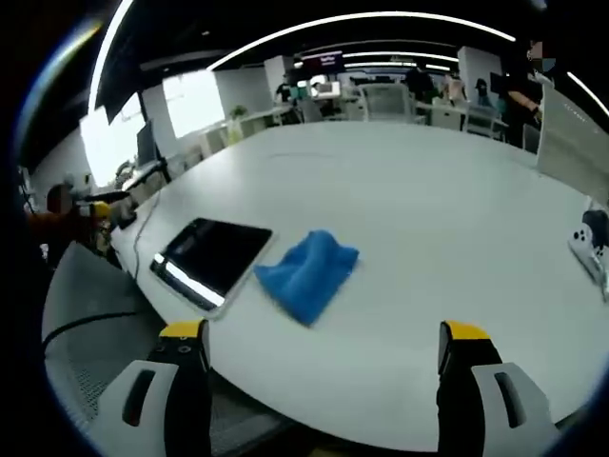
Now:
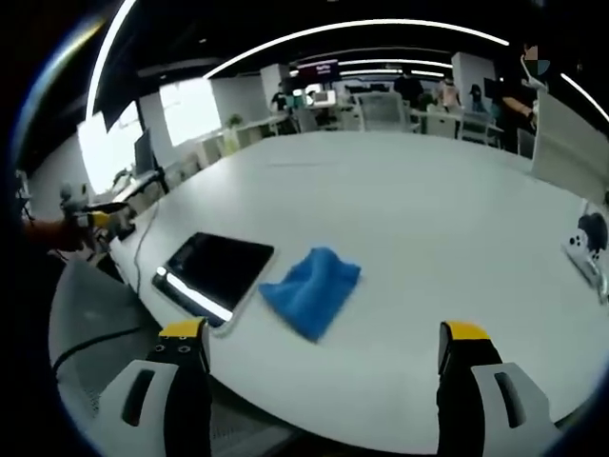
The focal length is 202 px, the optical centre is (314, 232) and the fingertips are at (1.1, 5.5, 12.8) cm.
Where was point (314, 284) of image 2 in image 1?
[310, 267]
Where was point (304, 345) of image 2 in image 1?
[297, 330]
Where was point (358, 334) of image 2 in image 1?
[354, 320]
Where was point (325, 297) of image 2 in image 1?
[322, 281]
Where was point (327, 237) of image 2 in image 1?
[326, 222]
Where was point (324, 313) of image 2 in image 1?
[320, 297]
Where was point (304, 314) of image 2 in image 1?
[300, 298]
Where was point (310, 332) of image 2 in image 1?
[305, 316]
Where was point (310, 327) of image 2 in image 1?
[305, 311]
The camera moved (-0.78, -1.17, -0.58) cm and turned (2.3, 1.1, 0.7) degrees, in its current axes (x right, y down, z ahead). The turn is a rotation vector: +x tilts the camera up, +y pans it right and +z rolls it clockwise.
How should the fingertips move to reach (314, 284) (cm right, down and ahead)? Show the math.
In image 1: (310, 267)
Lens distortion: small
With the camera's turn undone = (310, 267) rotated by (-2.3, -1.1, -0.7) degrees = (307, 276)
Disparity in y = 276 − 284 = -8 px, too small to triangulate
Depth by eye ≈ 22.0 cm
Right of the camera = (x − centre x) × depth / focal length = (314 − 314) × 22.0 / 202 = 0.0 cm
Down from the camera = (y − centre y) × depth / focal length = (284 − 232) × 22.0 / 202 = 5.7 cm
Offset = (right, down, depth) − fingertips = (0.0, 5.7, 22.0) − (1.1, 5.5, 12.8) = (-1.1, 0.2, 9.2) cm
Is that point where the fingertips would close? no
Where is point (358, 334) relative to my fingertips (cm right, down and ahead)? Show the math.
In image 1: (354, 320)
Lens distortion: too large to triangulate
Depth by eye ≈ 18.5 cm
Right of the camera ≈ 4.5 cm
Down from the camera ≈ 10.5 cm
Offset = (right, down, depth) − fingertips = (4.5, 10.5, 18.5) − (1.1, 5.5, 12.8) = (3.4, 5.0, 5.7) cm
Is that point where the fingertips would close? no
